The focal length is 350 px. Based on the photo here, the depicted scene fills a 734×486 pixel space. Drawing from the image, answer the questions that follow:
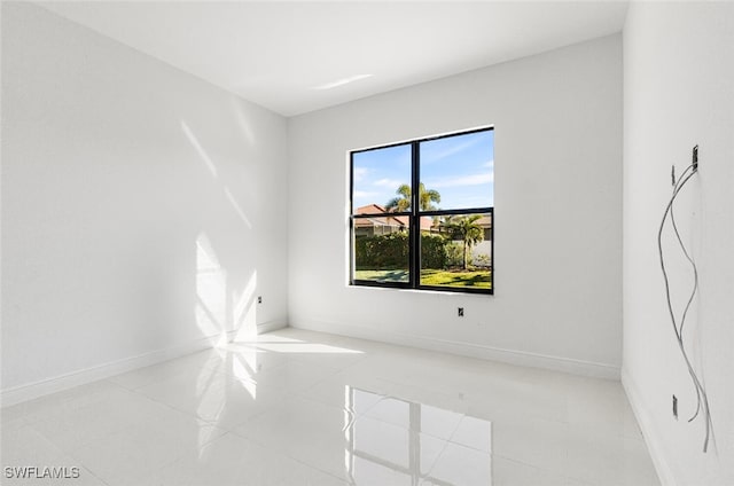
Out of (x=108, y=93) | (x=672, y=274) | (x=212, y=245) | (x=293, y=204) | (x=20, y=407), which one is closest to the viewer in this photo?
(x=672, y=274)

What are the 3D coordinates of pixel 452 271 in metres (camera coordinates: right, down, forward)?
(0.94, 0.31, 3.91)

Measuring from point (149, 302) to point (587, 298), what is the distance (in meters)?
4.03

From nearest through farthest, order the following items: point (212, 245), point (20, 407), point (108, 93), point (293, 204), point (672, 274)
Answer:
point (672, 274) → point (20, 407) → point (108, 93) → point (212, 245) → point (293, 204)

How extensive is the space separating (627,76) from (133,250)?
4.46 meters

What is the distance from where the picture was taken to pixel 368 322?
434 centimetres

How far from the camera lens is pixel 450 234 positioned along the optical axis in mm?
3932

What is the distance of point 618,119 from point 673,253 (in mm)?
1871

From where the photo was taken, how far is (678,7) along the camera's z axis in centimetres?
157

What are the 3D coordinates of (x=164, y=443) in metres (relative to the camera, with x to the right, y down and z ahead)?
(-1.19, 1.18, 2.09)

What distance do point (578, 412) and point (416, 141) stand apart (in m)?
3.03

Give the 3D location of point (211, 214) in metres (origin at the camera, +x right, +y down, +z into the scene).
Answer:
(-1.75, -0.32, 4.00)

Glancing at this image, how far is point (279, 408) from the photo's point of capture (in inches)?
100.0

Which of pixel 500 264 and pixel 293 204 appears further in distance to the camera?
pixel 293 204

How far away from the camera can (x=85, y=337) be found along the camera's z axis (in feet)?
9.69

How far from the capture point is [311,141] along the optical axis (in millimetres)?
4828

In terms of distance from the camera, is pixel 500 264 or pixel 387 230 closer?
pixel 500 264

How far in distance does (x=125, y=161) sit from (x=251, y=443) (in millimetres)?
2712

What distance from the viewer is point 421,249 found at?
4.14 m

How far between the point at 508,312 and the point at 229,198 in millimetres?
3336

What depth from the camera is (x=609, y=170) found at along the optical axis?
3021mm

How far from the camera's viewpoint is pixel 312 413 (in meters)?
2.47
